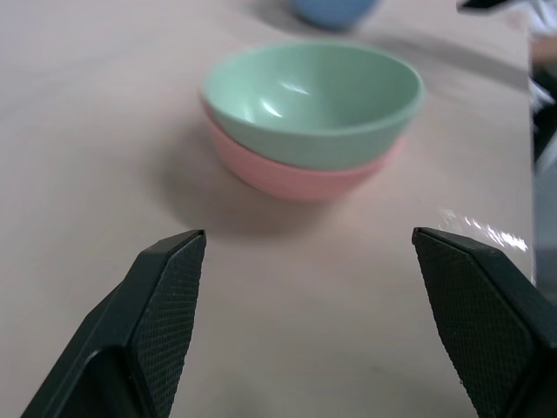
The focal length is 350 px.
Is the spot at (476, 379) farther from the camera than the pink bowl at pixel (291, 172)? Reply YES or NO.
NO

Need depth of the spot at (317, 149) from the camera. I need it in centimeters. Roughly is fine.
Its depth is about 18 centimeters.

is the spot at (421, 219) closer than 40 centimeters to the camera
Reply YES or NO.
YES

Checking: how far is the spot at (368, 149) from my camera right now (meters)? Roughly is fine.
0.19 meters.

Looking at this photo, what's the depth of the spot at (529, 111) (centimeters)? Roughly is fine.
Roughly 37 centimeters from the viewpoint.

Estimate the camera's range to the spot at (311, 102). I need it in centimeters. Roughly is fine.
I'd estimate 27 centimeters.

